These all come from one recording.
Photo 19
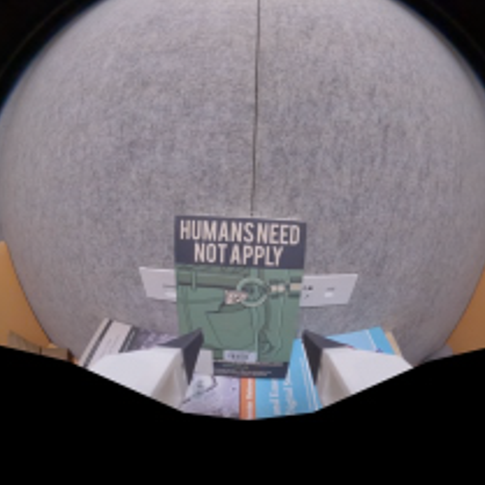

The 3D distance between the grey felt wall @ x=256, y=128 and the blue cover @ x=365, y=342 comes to 35.0 centimeters.
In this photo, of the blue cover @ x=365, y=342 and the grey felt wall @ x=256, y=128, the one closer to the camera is the grey felt wall.
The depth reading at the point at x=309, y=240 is 22.5 centimeters.
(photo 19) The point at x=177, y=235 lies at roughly 20.6 centimeters from the camera.
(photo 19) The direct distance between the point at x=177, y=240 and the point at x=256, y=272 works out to 8.9 centimeters.
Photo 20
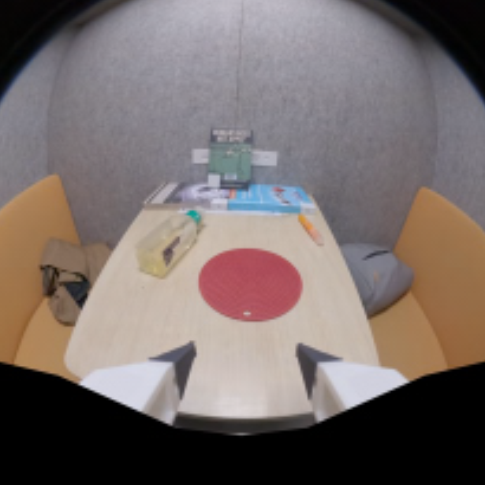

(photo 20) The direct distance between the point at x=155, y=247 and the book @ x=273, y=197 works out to 38.9 centimeters.
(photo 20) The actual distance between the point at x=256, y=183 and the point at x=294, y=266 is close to 42.7 centimeters.
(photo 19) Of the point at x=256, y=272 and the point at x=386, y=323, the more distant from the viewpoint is the point at x=386, y=323.
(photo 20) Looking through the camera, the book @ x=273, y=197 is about 62.1 centimeters away.
